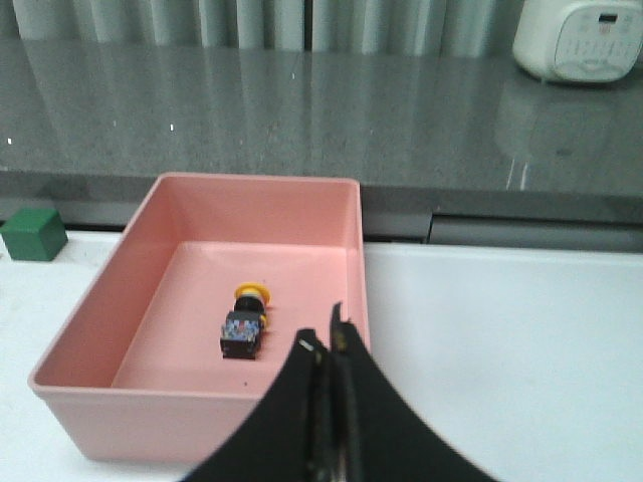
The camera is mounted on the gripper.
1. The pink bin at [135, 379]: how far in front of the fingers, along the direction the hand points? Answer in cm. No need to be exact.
29 centimetres
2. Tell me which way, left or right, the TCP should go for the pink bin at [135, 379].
left
